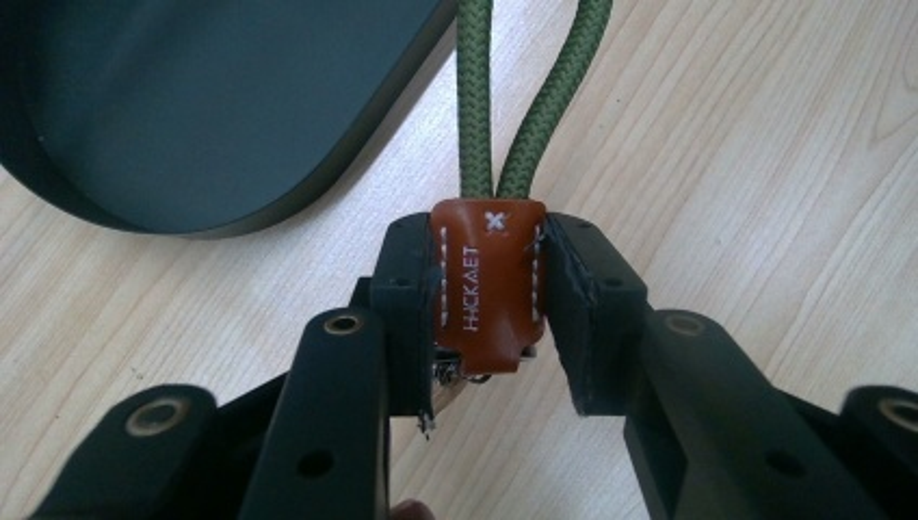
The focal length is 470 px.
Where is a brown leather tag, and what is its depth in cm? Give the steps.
Location: (486, 230)
Edges: (488, 200), (488, 373)
Size in pixels = 373 − 200 = 173 px
Real size ≈ 3.7 cm
Depth = focal length × real size / size in pixels = 470 × 3.7 / 173 = 10.1 cm
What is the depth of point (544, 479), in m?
0.199
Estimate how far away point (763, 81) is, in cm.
20.7
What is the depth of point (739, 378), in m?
0.065
